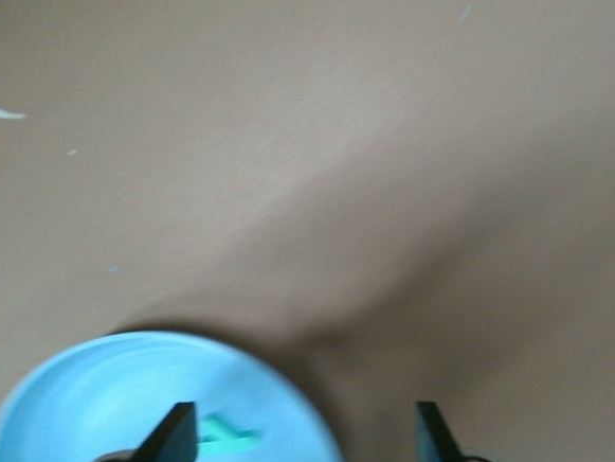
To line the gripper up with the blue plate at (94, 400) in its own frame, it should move 5 inches to the left and 1 inch down.
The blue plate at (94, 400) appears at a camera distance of 9 inches.
